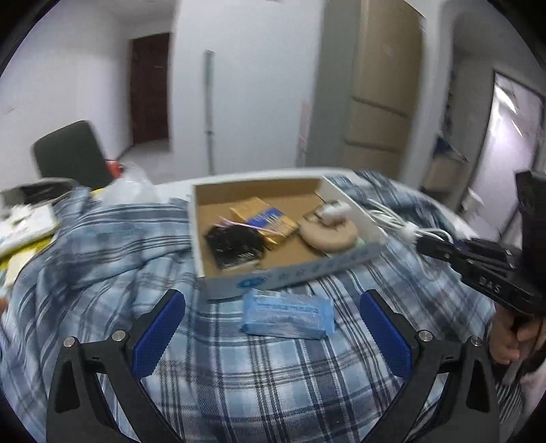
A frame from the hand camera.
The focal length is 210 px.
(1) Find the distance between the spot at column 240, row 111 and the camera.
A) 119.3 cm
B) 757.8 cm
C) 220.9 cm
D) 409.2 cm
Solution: A)
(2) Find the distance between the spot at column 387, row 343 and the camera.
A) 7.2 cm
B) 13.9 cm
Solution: A)
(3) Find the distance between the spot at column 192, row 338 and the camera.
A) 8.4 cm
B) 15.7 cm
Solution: B)
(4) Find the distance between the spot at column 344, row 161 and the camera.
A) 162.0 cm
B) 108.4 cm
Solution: B)
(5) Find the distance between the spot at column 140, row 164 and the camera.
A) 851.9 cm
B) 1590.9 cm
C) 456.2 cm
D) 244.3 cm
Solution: D)
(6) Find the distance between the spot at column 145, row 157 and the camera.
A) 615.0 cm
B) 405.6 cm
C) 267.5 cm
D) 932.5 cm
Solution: C)
